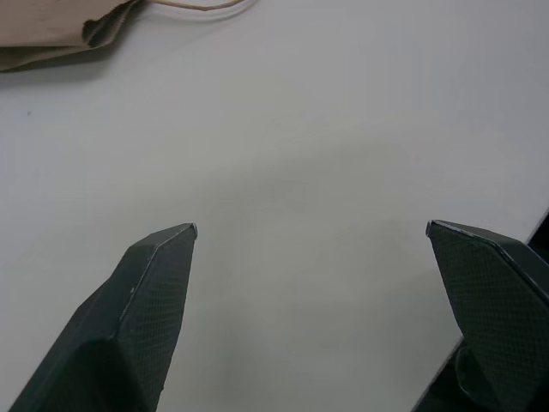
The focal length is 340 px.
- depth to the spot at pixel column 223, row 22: 212mm
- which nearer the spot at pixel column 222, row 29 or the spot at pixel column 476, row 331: the spot at pixel column 476, row 331
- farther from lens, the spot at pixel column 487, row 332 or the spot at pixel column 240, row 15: the spot at pixel column 240, row 15
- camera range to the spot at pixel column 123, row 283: 64mm
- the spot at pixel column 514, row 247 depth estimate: 69mm
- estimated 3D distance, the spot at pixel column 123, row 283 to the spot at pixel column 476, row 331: 78mm
